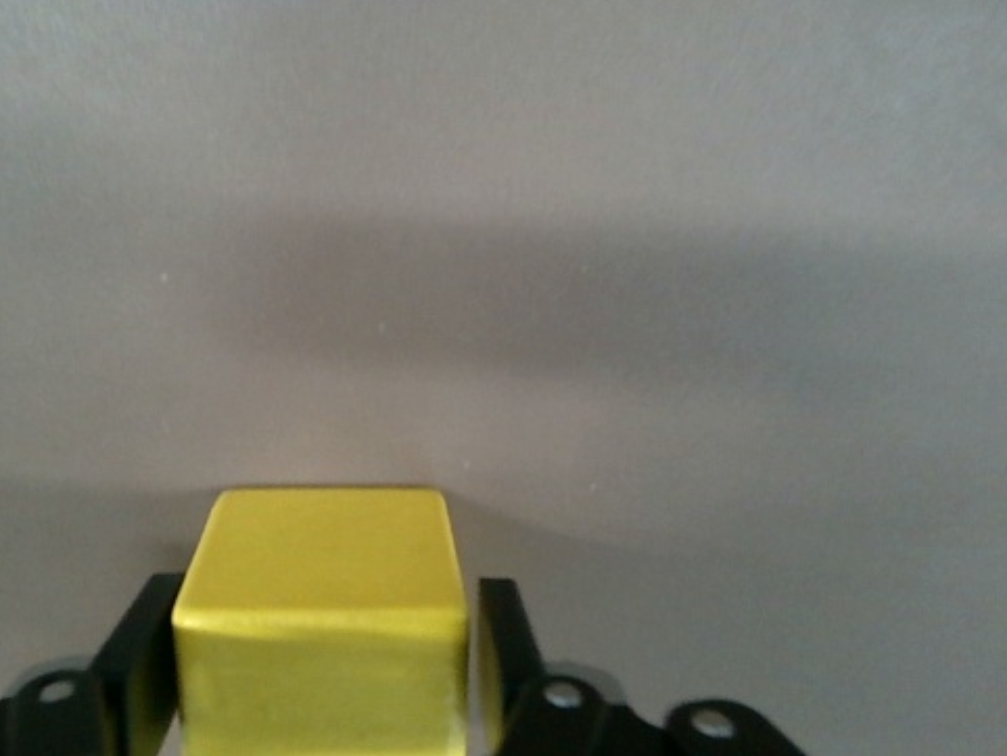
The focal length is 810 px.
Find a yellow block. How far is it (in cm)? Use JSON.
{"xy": [318, 615], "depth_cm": 13.4}
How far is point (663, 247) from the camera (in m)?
0.167
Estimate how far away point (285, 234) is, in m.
0.165
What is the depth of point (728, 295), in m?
0.169
